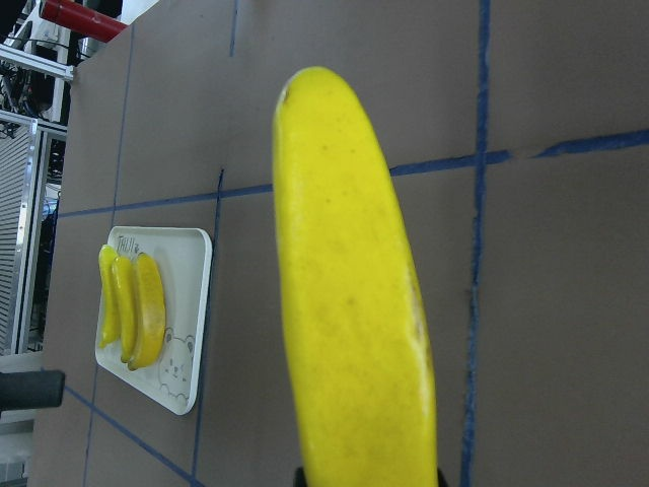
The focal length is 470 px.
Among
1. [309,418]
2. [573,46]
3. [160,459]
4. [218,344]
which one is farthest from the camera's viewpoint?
[160,459]

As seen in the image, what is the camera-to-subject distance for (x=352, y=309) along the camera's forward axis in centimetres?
11.8

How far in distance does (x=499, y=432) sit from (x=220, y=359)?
0.39 meters

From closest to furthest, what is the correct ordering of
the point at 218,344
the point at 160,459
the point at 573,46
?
the point at 573,46 < the point at 218,344 < the point at 160,459

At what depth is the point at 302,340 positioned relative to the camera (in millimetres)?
115

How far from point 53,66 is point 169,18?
56.9 cm

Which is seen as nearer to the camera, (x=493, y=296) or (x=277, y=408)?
(x=493, y=296)

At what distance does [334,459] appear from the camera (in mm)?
108

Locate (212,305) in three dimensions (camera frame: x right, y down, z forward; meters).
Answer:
(-0.159, 0.090, 0.656)

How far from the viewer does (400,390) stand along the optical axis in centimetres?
11.3

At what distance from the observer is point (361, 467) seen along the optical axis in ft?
0.35

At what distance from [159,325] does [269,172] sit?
32.1cm

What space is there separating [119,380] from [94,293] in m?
0.23

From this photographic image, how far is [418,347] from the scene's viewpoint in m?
0.12

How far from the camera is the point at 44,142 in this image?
5.825ft

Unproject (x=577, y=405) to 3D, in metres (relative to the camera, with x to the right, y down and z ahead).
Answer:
(0.170, 0.110, 0.315)

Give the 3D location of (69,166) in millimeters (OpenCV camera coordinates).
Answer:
(-669, -196, 1223)

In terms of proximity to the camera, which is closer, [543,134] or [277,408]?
[543,134]

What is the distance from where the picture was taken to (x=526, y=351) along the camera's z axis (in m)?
0.34

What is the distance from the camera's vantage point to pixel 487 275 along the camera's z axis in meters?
0.37

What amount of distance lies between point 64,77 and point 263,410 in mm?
1144

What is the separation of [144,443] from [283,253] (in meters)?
0.76

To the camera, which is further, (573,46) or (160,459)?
(160,459)
